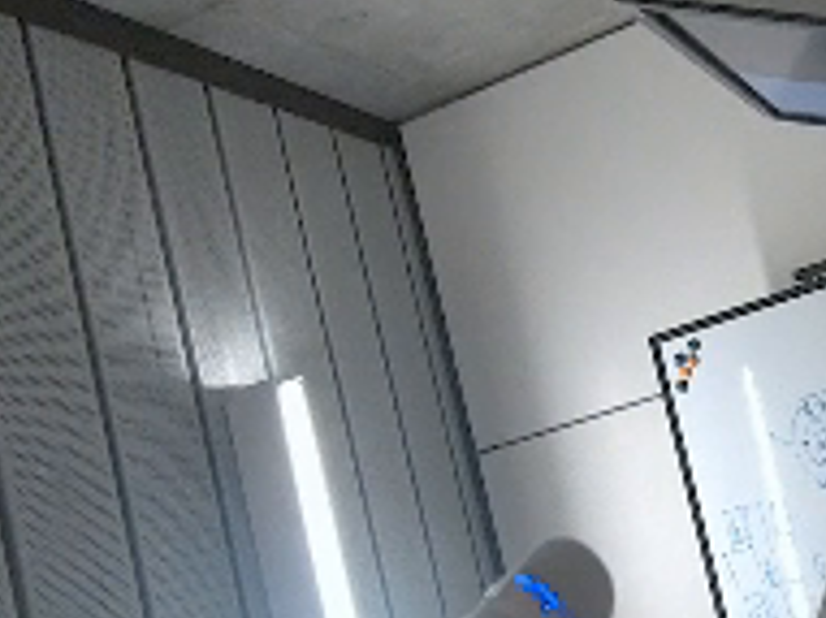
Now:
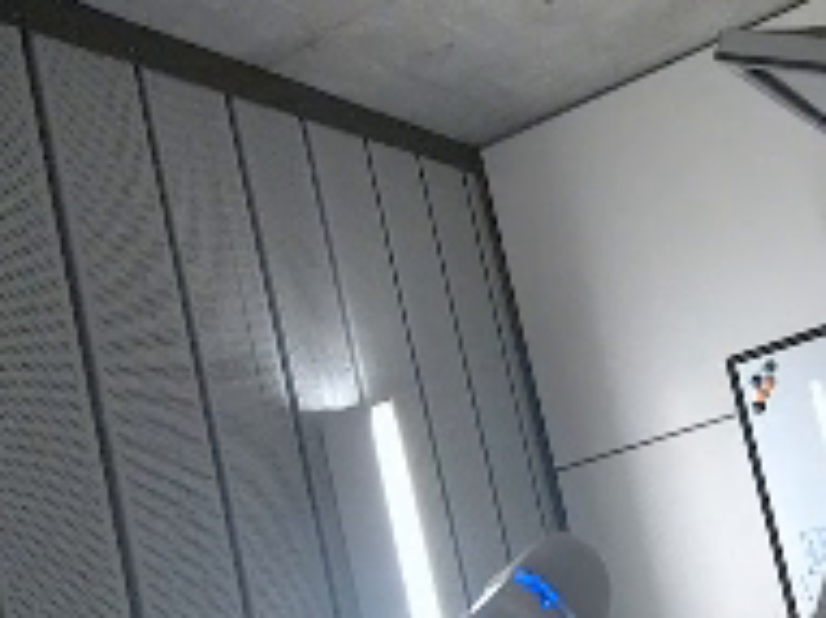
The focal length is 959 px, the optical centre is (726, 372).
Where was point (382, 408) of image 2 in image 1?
[291, 386]
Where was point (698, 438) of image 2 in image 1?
[620, 420]
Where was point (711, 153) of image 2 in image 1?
[636, 133]
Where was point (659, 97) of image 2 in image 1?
[583, 73]
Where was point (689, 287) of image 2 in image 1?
[614, 268]
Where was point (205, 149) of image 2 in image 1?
[99, 113]
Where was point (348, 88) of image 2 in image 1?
[256, 55]
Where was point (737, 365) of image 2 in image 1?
[660, 343]
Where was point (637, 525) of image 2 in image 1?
[561, 507]
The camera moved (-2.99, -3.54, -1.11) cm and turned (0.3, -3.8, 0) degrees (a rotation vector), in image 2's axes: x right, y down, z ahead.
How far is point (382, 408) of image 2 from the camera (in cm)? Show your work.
Match in image 1: (291, 386)
Lens distortion: small
Corrected for the turn = (291, 386) rotated by (-0.3, 3.8, 0) degrees = (366, 391)
Disparity in y = 391 - 408 = -17 px
Pixels from centre = 391 - 372 = 19 px
Depth = (focal length * move down - pixels from centre * move ahead) / disparity = (959 * (-3.54) - 19 * (-1.11)) / (-17) = (-3394.86 - (-21.09)) / (-17) = -3373.77 / (-17) = 198.5 cm
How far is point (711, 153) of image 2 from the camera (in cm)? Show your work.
Match in image 1: (636, 133)
Lens distortion: small, but non-square pixels can throw off triangulation
Estimated depth: about 258.1 cm
